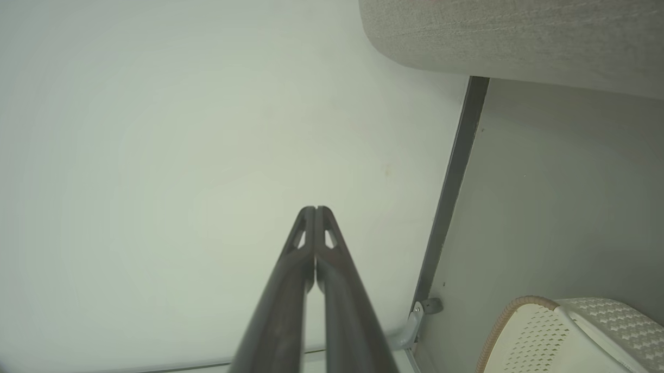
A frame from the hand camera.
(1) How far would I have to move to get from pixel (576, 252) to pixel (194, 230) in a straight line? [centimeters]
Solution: Just about 75.0 centimeters.
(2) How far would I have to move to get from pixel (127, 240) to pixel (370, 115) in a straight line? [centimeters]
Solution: Just about 61.6 centimeters.
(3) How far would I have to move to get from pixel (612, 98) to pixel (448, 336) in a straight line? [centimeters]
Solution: Just about 68.4 centimeters.
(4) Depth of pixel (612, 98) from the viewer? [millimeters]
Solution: 363 millimeters from the camera.
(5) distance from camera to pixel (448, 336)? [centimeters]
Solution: Around 74.3 centimeters.
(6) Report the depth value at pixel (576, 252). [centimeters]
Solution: It's roughly 41.4 centimeters from the lens.
